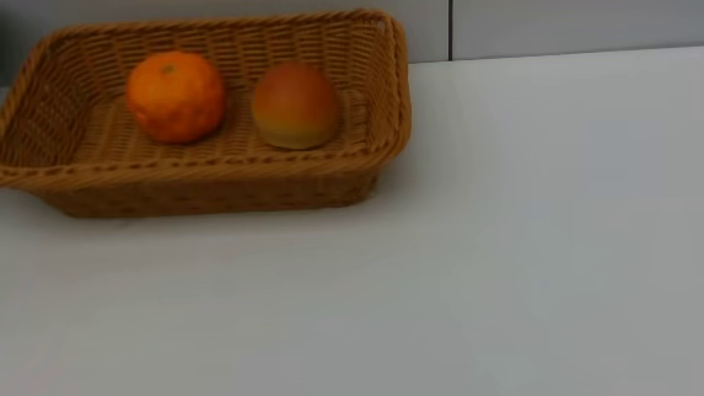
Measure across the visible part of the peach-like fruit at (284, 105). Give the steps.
True size ≈ 6.9 cm
Opposite edges: (251, 105), (342, 105)
Apparent size = 342 - 251 = 91 px
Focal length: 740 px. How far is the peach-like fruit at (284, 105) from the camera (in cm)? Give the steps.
Distance = focal length * true size / apparent size = 740 * 6.9 / 91 = 56.1 cm
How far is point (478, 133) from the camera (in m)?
0.602
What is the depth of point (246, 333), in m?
0.475
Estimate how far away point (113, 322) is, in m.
0.489
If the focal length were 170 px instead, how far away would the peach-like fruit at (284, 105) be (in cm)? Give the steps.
Distance = focal length * true size / apparent size = 170 * 6.9 / 91 = 12.9 cm
